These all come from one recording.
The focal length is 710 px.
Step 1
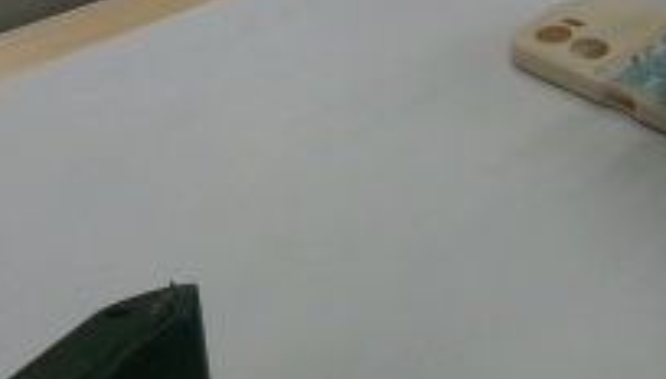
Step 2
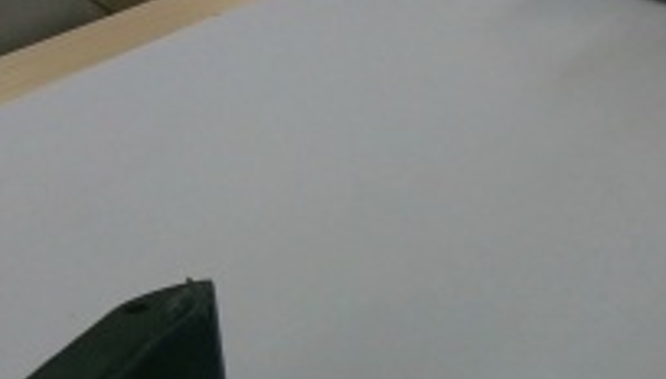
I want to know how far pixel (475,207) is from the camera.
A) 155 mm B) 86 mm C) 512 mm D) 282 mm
D)
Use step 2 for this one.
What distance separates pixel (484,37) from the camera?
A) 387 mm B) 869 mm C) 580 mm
A)
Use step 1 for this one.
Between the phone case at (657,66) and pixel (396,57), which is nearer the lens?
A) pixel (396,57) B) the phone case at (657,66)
B)
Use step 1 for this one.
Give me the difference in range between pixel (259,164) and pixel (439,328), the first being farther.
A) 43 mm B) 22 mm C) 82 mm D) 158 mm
C)
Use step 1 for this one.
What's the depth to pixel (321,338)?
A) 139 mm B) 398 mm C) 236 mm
C)
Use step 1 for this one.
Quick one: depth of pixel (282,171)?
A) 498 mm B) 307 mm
B)
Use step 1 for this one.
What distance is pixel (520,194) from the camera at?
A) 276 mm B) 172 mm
A)
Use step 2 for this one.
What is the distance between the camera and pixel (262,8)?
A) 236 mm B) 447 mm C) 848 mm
B)
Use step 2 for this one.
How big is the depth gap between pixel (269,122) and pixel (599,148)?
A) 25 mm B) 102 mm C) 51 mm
C)
